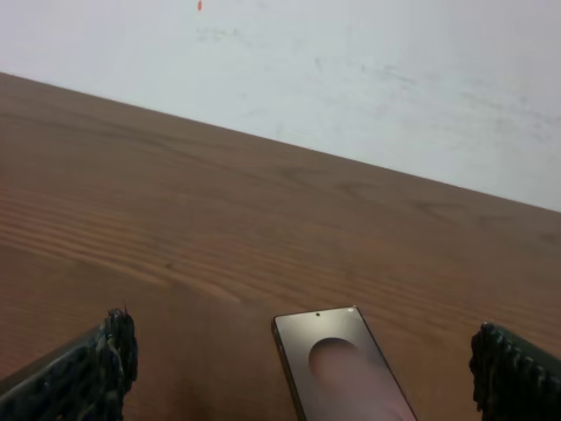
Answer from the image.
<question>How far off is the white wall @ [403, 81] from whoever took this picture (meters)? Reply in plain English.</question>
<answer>The white wall @ [403, 81] is at a depth of 0.541 m.</answer>
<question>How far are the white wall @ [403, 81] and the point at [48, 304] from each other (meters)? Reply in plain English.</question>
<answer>The 3D distance between the white wall @ [403, 81] and the point at [48, 304] comes to 0.501 m.</answer>
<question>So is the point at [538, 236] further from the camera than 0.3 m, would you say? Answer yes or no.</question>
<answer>yes</answer>
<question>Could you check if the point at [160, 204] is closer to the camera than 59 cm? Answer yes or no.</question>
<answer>yes</answer>
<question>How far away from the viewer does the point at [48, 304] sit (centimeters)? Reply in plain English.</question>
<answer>From where the picture was taken, the point at [48, 304] is about 28.8 cm away.</answer>
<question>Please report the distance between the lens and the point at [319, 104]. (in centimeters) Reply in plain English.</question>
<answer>The depth of the point at [319, 104] is 57.5 cm.</answer>
